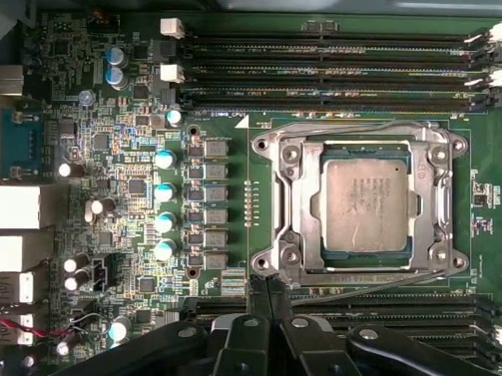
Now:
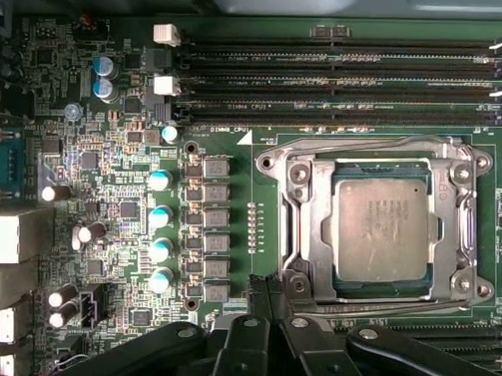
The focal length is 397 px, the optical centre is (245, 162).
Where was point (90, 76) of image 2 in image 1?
[102, 65]
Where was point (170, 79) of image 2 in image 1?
[175, 67]
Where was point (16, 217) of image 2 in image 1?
[37, 188]
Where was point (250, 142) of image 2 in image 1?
[246, 125]
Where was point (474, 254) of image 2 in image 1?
[450, 228]
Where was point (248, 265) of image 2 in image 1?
[244, 238]
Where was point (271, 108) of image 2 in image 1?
[266, 95]
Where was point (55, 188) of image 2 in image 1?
[70, 165]
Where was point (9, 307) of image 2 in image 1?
[29, 271]
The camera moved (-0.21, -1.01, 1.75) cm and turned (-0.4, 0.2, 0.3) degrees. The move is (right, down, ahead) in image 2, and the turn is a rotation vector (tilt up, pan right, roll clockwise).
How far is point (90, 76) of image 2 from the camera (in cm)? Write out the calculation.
In image 1: (102, 65)
Lens distortion: small
With the camera's turn undone = (102, 65) rotated by (0.4, -0.2, -0.3) degrees = (100, 63)
Parallax in y = 63 - 76 = -13 px
Pixels from centre = 63 - 162 = -99 px
Depth = (focal length · move down - pixels from centre · move ahead) / parallax = (397 · (-1.01) - (-99) · 1.75) / (-13) = (-400.97 - (-173.25)) / (-13) = -227.72 / (-13) = 17.5 cm
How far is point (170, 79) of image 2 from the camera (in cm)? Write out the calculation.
In image 1: (175, 67)
Lens distortion: small
With the camera's turn undone = (175, 67) rotated by (0.4, -0.2, -0.3) degrees = (173, 64)
Parallax in y = 64 - 79 = -15 px
Pixels from centre = 64 - 162 = -98 px
Depth = (focal length · move down - pixels from centre · move ahead) / parallax = (397 · (-1.01) - (-98) · 1.75) / (-15) = (-400.97 - (-171.5)) / (-15) = -229.47 / (-15) = 15.3 cm
